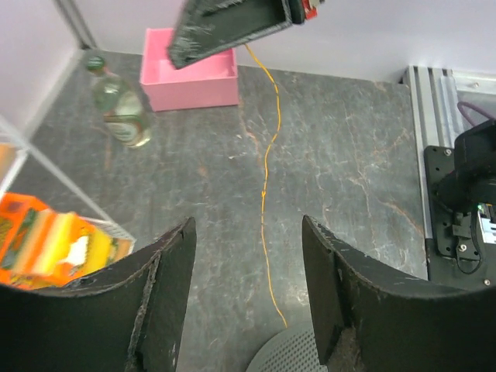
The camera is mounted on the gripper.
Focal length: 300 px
**Question:** In the camera image, if the gripper moves a little to the left, is it moving away from or toward the perforated spool @ 290,352?
**Answer:** Away from.

**Question:** Nudging the perforated spool @ 290,352 sideways with fingers on its right side in the camera's view: away from the gripper or toward the gripper?
**Answer:** Toward the gripper.

